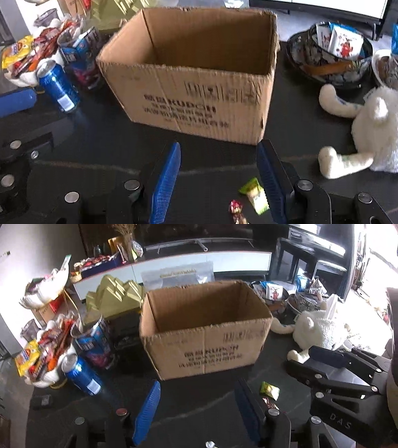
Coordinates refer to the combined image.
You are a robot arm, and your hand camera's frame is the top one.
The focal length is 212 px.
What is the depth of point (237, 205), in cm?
24.8
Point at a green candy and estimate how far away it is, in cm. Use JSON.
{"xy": [254, 195], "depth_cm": 25.5}
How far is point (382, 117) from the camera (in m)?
0.231
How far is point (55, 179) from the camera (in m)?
0.281
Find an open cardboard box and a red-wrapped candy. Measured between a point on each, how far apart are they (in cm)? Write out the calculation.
Open cardboard box: pixel (194, 99), depth ≈ 25.8 cm
Red-wrapped candy: pixel (243, 222), depth ≈ 22.4 cm
Difference across the image ≈ 16.5 cm
Depth difference = 25.8 - 22.4 = 3.4 cm
Distance = sqrt(difference across the image^2 + depth difference^2) = sqrt(16.5^2 + 3.4^2) = 16.8 cm
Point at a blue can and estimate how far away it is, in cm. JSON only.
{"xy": [59, 88], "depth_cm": 35.0}
